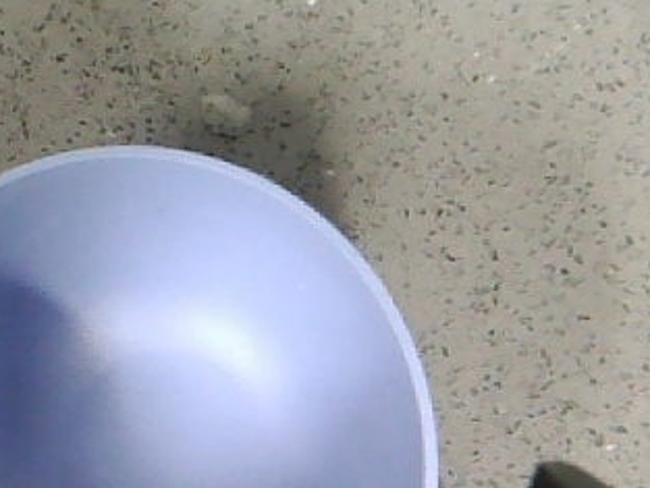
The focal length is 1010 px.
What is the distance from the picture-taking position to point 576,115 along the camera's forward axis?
325 millimetres

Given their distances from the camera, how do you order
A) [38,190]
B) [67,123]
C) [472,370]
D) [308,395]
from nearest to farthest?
[38,190] < [308,395] < [472,370] < [67,123]

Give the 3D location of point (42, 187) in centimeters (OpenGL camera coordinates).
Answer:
(-7.2, 1.5, -25.5)

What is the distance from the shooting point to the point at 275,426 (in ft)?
0.967

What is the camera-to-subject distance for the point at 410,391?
0.236 metres

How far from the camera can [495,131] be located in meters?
0.324

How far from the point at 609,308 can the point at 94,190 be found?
0.506 feet

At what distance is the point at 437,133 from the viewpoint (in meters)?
0.325

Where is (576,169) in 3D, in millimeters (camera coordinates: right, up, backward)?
(75, 22, -321)

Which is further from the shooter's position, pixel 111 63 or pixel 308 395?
pixel 111 63

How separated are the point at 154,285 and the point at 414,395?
96 millimetres

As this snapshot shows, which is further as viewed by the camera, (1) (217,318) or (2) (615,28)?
(2) (615,28)

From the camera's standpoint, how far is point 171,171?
25.3 cm

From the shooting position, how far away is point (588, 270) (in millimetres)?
313

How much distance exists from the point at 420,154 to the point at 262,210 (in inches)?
3.36

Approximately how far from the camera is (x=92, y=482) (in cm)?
29.4

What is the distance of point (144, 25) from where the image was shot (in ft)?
1.106

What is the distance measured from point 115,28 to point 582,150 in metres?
0.154

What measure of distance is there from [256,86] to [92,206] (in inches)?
3.40

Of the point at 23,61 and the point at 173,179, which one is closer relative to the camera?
the point at 173,179

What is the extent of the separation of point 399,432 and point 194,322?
85 millimetres

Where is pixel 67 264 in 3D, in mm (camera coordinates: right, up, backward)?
(-74, -6, -285)

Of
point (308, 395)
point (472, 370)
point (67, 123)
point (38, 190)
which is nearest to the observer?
point (38, 190)
